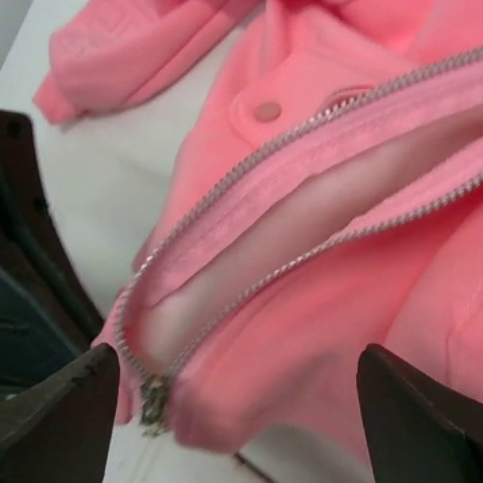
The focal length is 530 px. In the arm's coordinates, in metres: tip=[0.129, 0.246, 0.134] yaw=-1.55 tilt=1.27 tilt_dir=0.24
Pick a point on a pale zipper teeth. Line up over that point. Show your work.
Pale zipper teeth: pixel (154, 383)
Spot straight below the gripper: (310, 376)
Gap right in the image: about -0.033 m
Gap up in the image: about -0.003 m
Image right, in the arm's axes = (cos(yaw), sin(yaw)) = (cos(-1.55), sin(-1.55)) = (0.021, -1.000)
Image up, in the arm's axes = (-sin(yaw), cos(yaw)) = (1.000, 0.021)
Move = gap right * image right + gap up * image up = -0.033 * (0.021, -1.000) + (-0.003) * (1.000, 0.021) = (-0.004, 0.033) m
Target = tip + move = (0.129, 0.246) + (-0.004, 0.033) = (0.125, 0.279) m
Length of the move = sqrt((-0.004)^2 + 0.033^2) = 0.033 m
Lined up to begin with (within 0.02 m)? 0.033 >= 0.02, so no
